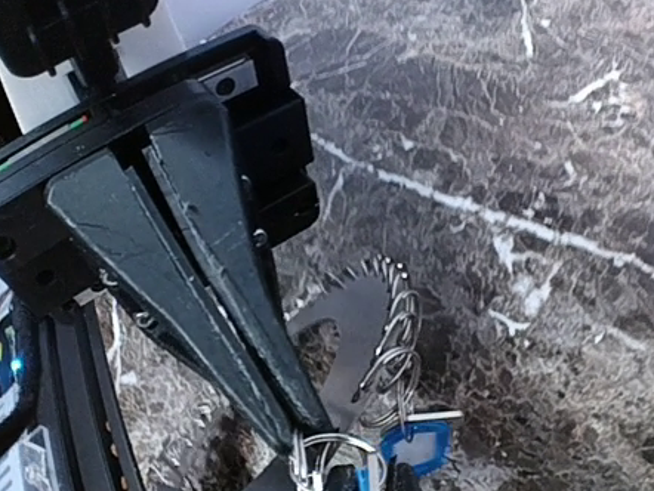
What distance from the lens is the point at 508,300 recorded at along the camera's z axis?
7.81 inches

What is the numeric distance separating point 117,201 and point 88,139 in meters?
0.022

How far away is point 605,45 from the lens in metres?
0.262

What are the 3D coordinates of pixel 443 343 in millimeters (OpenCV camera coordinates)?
(47, 40, 201)

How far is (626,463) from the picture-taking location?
5.52 inches

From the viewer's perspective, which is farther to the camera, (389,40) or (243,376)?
(389,40)

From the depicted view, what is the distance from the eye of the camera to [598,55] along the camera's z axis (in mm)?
260

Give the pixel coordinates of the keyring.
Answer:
(342, 324)

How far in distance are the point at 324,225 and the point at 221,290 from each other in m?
0.171

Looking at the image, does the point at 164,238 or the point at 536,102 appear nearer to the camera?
the point at 164,238

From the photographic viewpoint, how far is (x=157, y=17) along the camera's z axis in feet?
0.399

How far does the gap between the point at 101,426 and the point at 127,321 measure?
68mm

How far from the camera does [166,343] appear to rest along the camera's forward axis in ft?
0.444

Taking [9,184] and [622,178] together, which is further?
[622,178]

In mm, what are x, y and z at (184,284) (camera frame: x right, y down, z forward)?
(-29, 8, 100)

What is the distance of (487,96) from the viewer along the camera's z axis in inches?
10.90

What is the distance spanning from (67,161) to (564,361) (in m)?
0.175

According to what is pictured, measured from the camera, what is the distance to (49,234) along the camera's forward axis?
11.7 centimetres

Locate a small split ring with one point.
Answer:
(323, 459)
